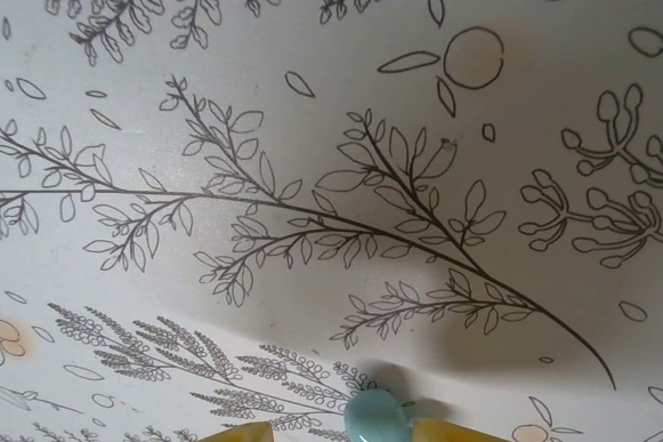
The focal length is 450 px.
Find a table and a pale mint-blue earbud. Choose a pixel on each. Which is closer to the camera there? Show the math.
Table: at (312, 123), depth ≈ 7.7 cm
Pale mint-blue earbud: at (378, 430), depth ≈ 10.3 cm
Compare the depths: 7.7 < 10.3
Answer: table
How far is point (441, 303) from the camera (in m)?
0.094
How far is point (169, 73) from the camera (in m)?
0.076
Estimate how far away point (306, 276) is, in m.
0.095
